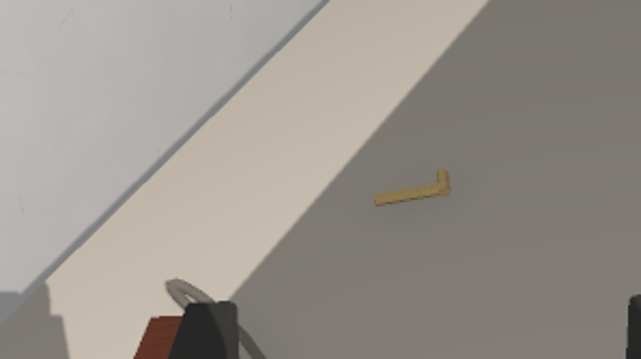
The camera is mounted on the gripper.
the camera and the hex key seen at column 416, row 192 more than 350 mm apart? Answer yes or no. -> yes
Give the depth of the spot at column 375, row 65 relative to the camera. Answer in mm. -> 613
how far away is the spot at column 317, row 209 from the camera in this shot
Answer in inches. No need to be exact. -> 21
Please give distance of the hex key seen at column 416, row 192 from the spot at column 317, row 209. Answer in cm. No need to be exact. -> 5
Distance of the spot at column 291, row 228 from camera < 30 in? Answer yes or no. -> yes
